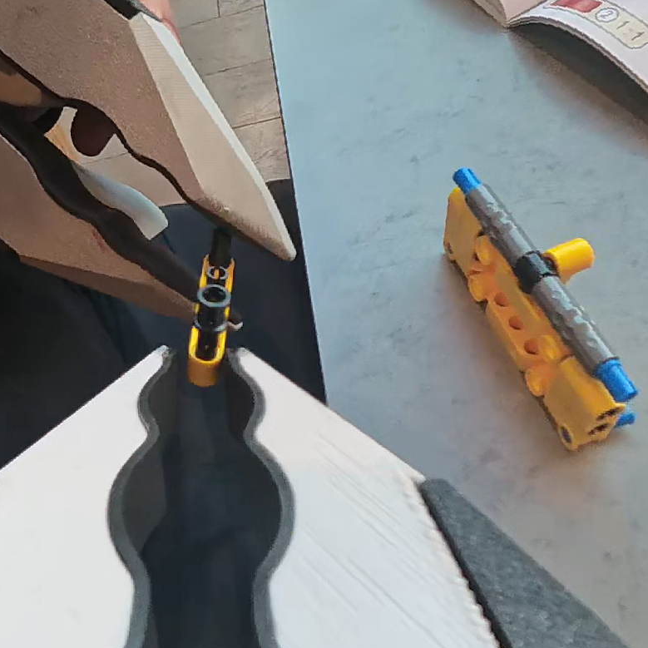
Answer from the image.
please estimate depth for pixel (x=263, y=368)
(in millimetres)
The camera is separated from pixel (x=263, y=368) by 126 millimetres.
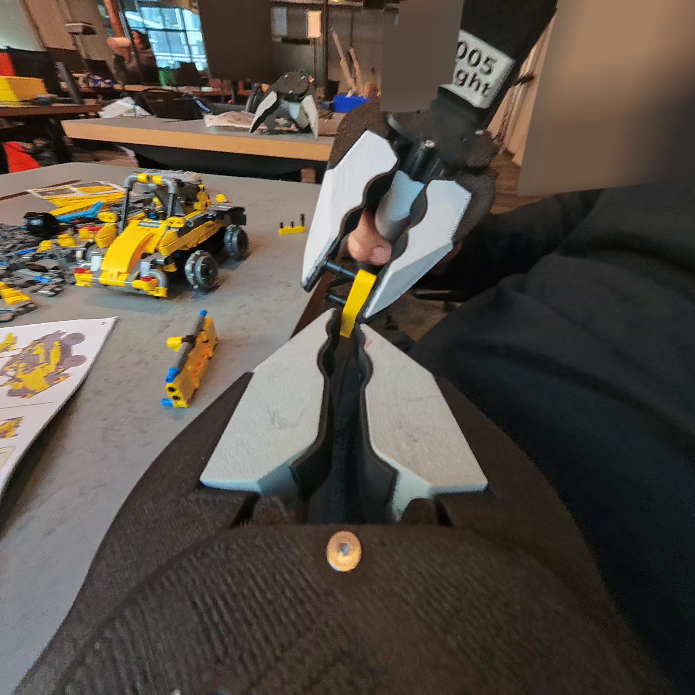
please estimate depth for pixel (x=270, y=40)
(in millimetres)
The camera is separated from pixel (x=270, y=40) by 1325 millimetres.
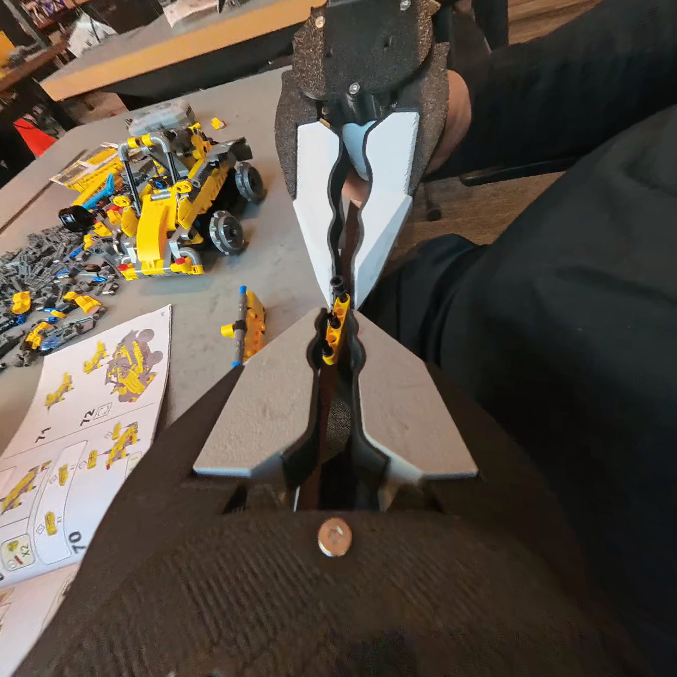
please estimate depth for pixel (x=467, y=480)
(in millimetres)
The camera is separated from pixel (x=467, y=480) by 63 millimetres.
